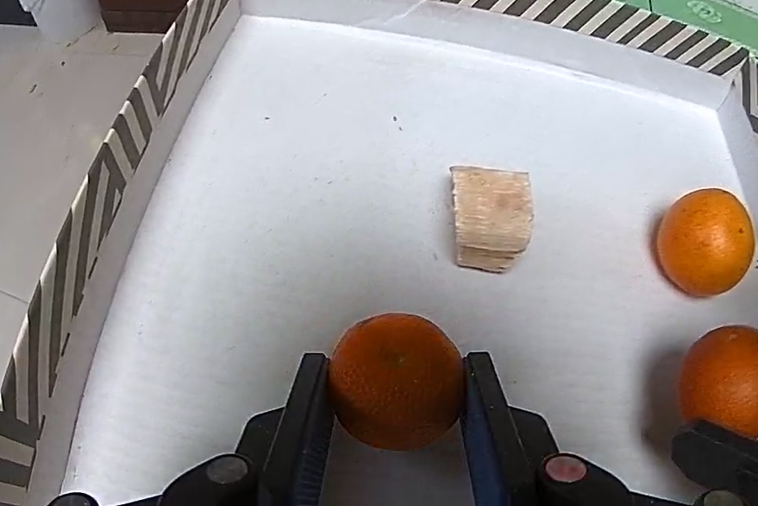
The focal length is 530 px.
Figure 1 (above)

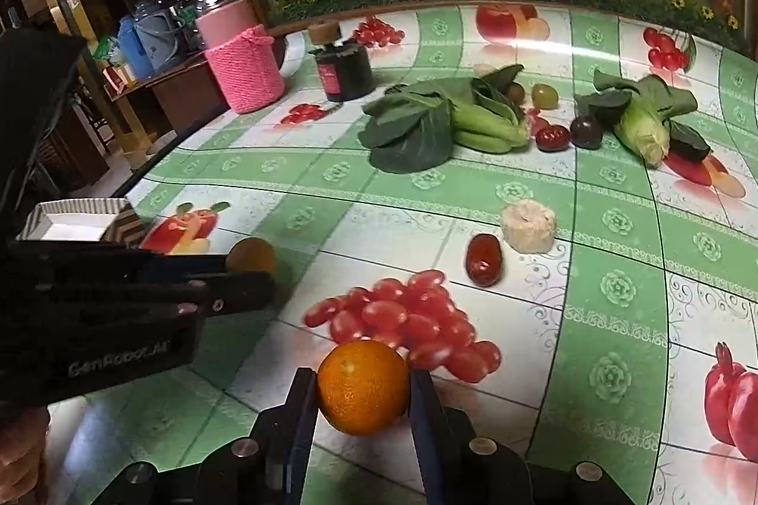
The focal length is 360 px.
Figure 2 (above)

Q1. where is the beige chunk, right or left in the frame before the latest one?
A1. right

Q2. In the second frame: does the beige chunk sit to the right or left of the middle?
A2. right

